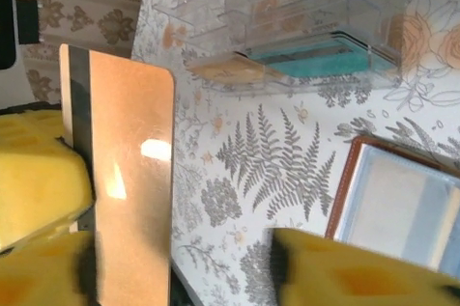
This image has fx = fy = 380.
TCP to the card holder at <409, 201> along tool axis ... 10.3 cm
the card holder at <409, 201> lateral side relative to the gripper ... right
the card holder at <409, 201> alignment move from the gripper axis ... right: 13.4 cm / down: 7.3 cm
